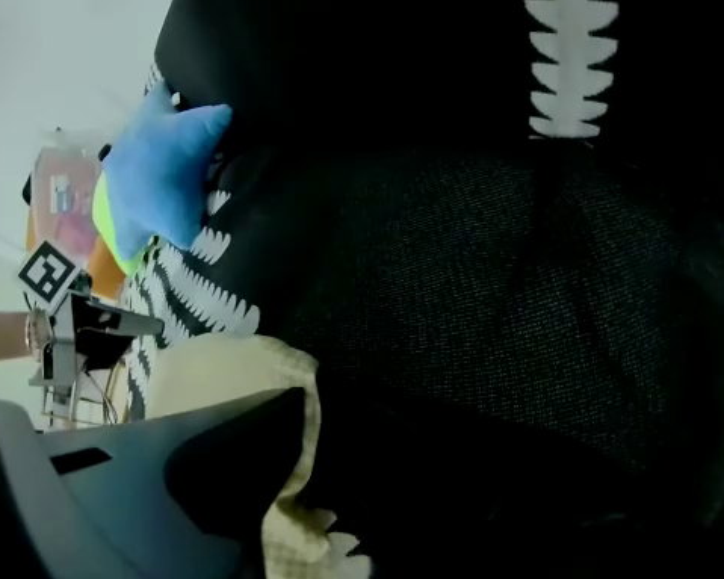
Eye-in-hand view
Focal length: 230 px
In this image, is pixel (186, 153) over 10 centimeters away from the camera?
yes
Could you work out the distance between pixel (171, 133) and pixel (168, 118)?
My estimate is 2.4 centimeters.
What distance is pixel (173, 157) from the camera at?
That's 22.6 centimeters.
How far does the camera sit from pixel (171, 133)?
It's roughly 20.8 centimeters from the lens.
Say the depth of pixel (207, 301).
It's roughly 21.0 centimeters from the lens.
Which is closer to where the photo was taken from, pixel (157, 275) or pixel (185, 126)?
Should be pixel (185, 126).
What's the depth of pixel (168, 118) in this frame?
Close to 19.8 centimeters.
